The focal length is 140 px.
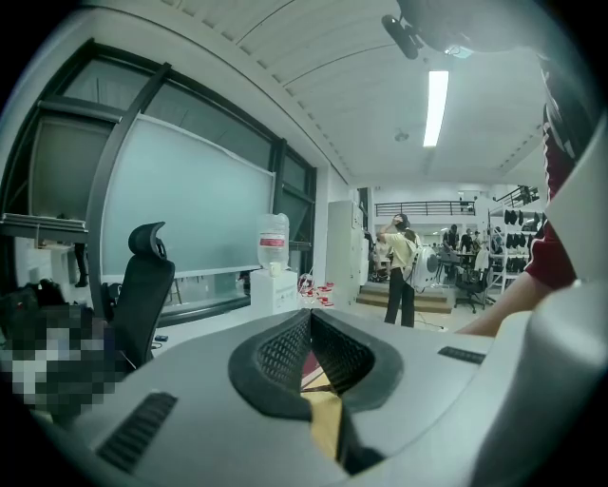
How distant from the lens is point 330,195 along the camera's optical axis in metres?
2.457

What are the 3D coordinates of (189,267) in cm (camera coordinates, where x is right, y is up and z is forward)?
(-97.6, -21.7, 99.8)

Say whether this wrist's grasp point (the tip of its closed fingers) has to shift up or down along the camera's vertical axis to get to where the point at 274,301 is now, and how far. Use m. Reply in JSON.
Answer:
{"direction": "down", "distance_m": 0.377}

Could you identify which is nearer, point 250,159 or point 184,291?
point 184,291

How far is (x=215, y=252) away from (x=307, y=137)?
1891 millimetres

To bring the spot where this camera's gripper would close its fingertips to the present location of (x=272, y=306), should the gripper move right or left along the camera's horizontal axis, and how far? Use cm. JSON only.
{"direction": "left", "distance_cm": 25.7}

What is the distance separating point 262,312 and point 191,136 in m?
1.617

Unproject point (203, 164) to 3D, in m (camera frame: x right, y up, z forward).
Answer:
(-0.916, 0.696, 1.031)

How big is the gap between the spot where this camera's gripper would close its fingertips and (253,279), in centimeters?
111.5

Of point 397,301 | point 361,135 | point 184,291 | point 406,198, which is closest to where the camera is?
point 184,291

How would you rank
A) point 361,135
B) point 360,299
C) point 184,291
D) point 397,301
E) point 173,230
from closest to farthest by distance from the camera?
1. point 173,230
2. point 184,291
3. point 397,301
4. point 361,135
5. point 360,299

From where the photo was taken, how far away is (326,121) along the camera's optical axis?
66.02 inches

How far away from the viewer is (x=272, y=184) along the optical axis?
1747 mm

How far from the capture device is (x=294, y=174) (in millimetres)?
2262

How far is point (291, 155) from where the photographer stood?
2059mm

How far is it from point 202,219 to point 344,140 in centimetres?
233.7

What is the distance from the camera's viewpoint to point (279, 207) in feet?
5.737

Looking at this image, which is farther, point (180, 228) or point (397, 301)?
point (397, 301)

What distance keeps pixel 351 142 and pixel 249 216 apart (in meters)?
2.034

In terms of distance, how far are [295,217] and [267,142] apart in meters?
1.203

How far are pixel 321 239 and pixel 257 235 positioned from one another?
140.7 centimetres

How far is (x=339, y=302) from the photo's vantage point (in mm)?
2144

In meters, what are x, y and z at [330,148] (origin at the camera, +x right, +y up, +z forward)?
(0.417, 1.638, 2.256)

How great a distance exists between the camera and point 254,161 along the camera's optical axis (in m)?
1.571

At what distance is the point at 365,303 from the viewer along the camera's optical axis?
2386mm

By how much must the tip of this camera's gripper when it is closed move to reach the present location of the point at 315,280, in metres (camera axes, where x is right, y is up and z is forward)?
(0.152, -0.594, 2.265)

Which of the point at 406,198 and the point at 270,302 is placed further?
the point at 406,198
